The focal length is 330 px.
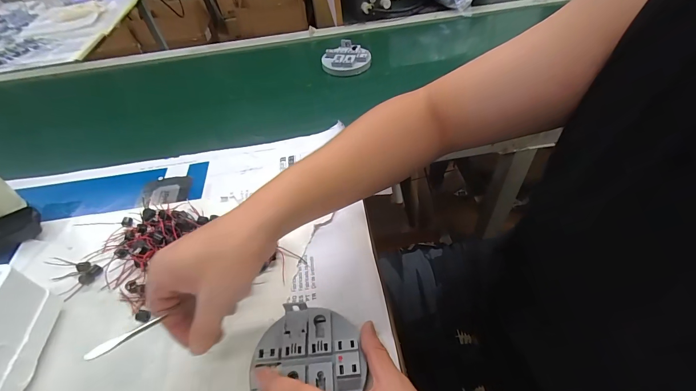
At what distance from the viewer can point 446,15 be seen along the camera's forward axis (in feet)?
2.738

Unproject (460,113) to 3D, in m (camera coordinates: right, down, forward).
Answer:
(0.114, -0.083, 0.331)

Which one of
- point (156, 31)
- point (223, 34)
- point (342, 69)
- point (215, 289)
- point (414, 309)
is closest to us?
point (215, 289)

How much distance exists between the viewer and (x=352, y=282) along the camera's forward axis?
356 mm

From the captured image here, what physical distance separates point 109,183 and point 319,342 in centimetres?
43.0

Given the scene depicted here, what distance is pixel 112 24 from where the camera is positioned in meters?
0.964

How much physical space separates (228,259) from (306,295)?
13.1 centimetres

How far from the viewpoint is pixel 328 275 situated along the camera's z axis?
1.199 feet

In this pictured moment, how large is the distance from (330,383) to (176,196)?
1.120 feet

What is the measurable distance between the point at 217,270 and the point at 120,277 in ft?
0.703

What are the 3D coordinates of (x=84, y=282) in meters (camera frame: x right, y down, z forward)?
(-0.302, 0.100, 0.373)

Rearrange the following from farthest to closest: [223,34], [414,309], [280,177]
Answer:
[223,34] → [414,309] → [280,177]

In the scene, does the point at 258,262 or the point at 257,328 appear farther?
the point at 257,328

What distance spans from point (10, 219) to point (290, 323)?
1.335 feet

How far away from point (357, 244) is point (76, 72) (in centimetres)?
85.9

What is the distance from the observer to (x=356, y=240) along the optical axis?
38.6 centimetres

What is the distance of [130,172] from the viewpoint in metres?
0.505

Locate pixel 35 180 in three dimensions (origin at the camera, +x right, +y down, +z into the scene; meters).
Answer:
(-0.481, -0.023, 0.501)

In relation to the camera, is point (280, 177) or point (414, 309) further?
point (414, 309)

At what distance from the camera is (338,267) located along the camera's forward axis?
37.1 cm

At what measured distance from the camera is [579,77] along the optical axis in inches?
9.98

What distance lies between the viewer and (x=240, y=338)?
327 mm

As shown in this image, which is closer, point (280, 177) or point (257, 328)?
point (280, 177)
